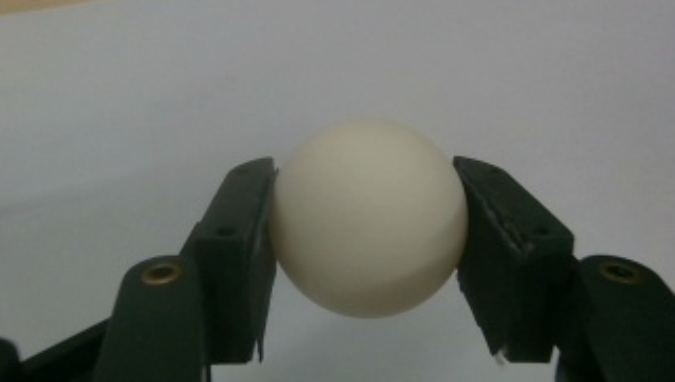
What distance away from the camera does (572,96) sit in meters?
0.289

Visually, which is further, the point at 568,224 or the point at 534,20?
the point at 534,20

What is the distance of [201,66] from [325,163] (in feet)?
0.629

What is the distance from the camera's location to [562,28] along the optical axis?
1.059ft

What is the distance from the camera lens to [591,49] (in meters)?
0.317

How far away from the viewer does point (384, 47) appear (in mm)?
277

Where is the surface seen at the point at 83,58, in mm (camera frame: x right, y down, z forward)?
(-132, -69, 228)

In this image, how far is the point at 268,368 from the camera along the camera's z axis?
0.576 feet

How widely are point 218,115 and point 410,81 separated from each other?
0.113 m

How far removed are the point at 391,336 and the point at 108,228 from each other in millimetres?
125

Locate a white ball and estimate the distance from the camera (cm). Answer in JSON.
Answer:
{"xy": [370, 218], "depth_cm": 7.1}

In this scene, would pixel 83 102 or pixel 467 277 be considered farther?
pixel 83 102

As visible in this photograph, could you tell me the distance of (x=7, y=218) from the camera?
0.595 ft

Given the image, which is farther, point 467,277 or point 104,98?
point 104,98

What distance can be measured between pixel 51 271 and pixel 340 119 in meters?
0.149

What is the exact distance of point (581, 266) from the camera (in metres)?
0.061

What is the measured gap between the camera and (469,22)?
0.306 m

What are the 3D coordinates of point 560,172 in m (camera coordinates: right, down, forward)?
(0.122, -0.011, 0.255)
